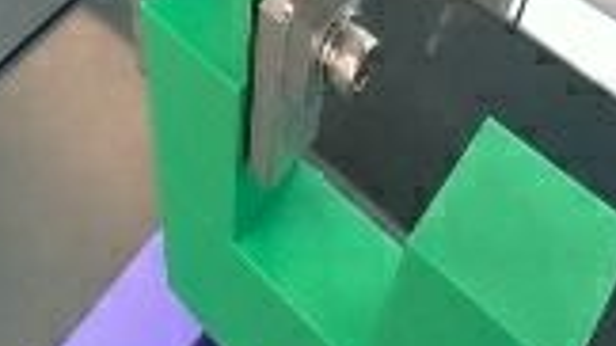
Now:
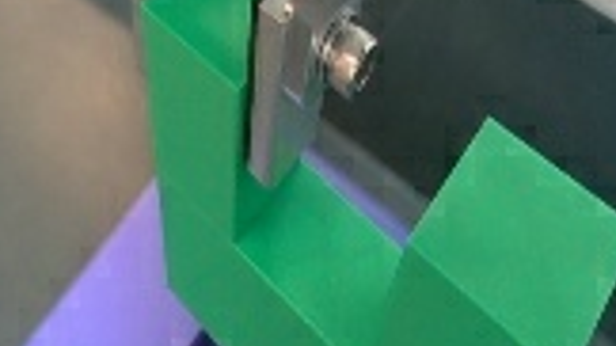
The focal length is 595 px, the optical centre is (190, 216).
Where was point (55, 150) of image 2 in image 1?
[104, 168]
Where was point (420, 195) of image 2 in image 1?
[394, 222]
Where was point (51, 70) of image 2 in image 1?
[101, 102]
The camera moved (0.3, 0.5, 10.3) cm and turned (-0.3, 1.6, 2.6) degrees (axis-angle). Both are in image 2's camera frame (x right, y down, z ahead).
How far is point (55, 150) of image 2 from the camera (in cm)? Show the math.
Same point in image 1: (104, 168)
Lens distortion: small, but non-square pixels can throw off triangulation
Depth ~ 40.7 cm
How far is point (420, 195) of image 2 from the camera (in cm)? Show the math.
Same point in image 1: (394, 222)
Lens distortion: small
With the camera's turn undone = (394, 222) rotated by (0.3, -1.6, -2.6) degrees = (376, 210)
Disparity in x = 376 - 420 = -44 px
Pixels from centre = 376 - 190 = 186 px
Depth = (focal length * move right - pixels from centre * move ahead) / disparity = (595 * 0.3 - 186 * 10.3) / (-44) = (178.5 - 1915.8) / (-44) = -1737.3 / (-44) = 39.5 cm
